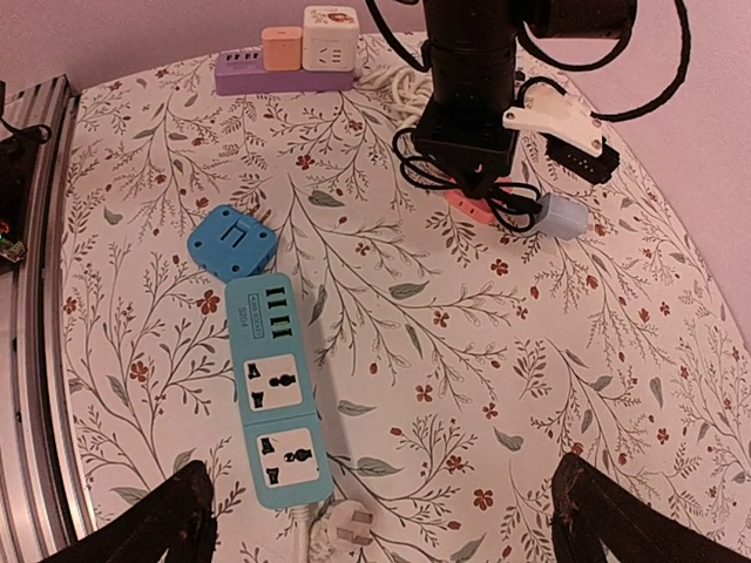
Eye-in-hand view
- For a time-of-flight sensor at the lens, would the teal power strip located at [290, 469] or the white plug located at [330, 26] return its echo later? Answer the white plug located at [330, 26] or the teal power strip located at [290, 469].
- the white plug
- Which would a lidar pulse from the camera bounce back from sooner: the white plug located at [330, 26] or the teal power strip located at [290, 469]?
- the teal power strip
